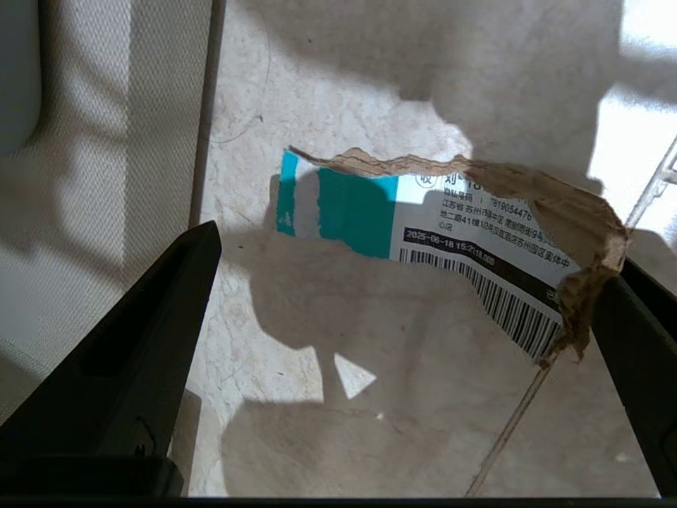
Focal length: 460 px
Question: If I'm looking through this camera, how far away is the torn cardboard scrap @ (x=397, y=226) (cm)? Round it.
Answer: 14 cm

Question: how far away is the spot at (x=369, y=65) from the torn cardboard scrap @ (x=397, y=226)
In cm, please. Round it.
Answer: 5 cm

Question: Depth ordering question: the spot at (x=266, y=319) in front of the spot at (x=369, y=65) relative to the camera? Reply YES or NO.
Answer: NO

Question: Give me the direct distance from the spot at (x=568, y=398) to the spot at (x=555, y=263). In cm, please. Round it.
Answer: 6 cm

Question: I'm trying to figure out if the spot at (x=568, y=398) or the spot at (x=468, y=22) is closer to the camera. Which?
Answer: the spot at (x=468, y=22)

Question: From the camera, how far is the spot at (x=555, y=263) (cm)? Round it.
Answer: 11 cm

